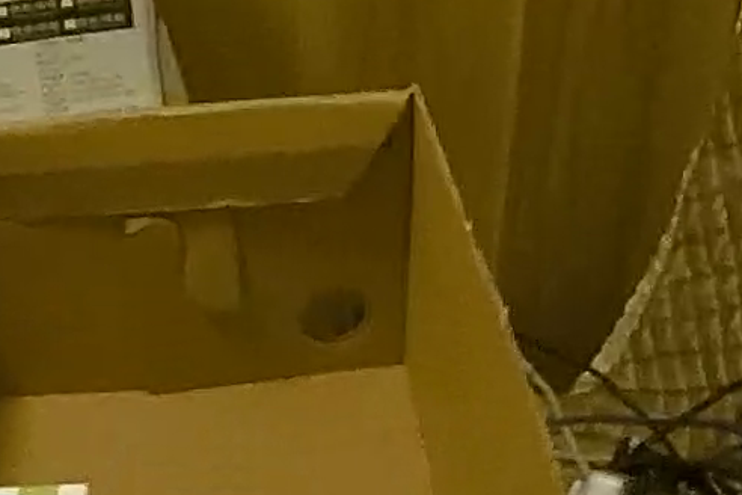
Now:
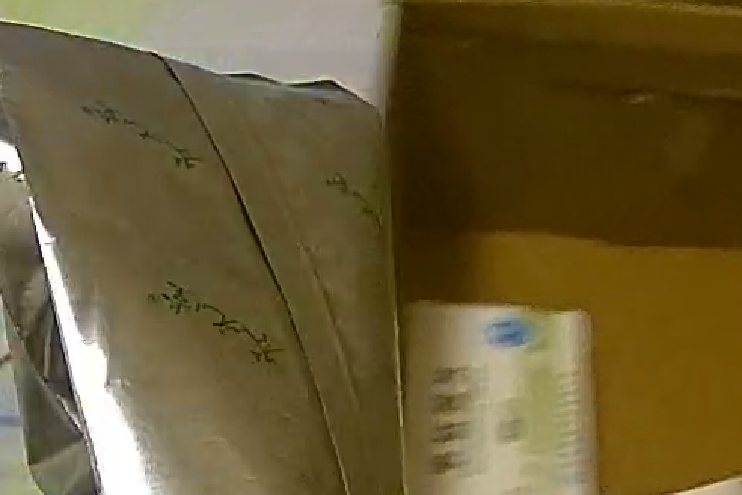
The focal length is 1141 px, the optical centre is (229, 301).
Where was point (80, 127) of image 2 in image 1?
moved
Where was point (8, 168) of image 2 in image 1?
moved
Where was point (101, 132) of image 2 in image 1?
moved
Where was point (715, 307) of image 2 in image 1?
[277, 448]
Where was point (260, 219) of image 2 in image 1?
moved
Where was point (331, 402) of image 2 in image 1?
moved
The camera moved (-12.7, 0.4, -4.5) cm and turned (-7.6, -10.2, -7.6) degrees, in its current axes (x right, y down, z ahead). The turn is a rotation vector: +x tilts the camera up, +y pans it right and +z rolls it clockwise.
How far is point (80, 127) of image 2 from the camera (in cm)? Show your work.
In image 1: it moved, so can't triangulate
Depth by eye: about 12.5 cm
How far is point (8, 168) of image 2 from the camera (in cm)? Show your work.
In image 1: it moved, so can't triangulate
Depth by eye: about 12.1 cm
